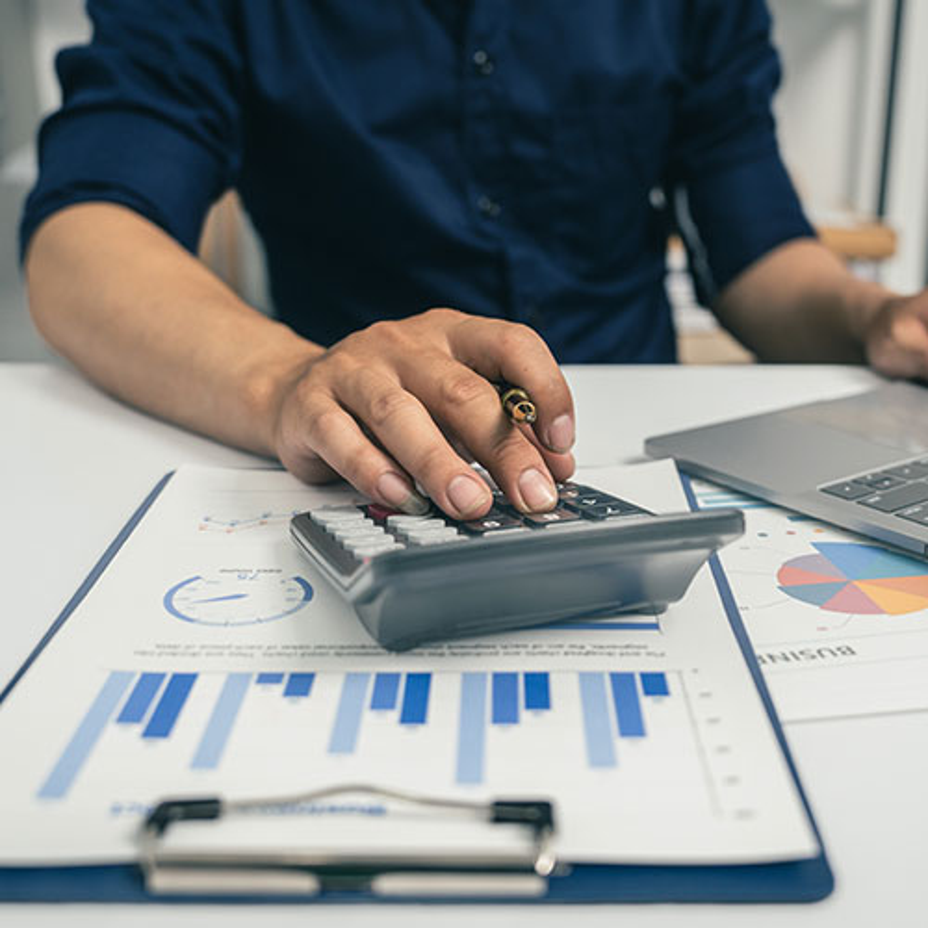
camera to the clipboard clip distance pls
(Unit: inches) Round it. Just the number.
Answer:
17
What's the distance from my viewpoint to the calculator (inches)? Round it. Just the number.
Answer:
20
Tell me how far into the scene the spot at 873,528 sits, measured from the camera. (Unit: inches) Round it. Just the number.
Answer:
24
How far is the spot at 678,667 from where the picture was taken (inches)? Round it. Just the number.
Answer:
20
Of the spot at 786,652 and the spot at 136,446, which is a longer way from the camera?
Answer:
spot at 136,446
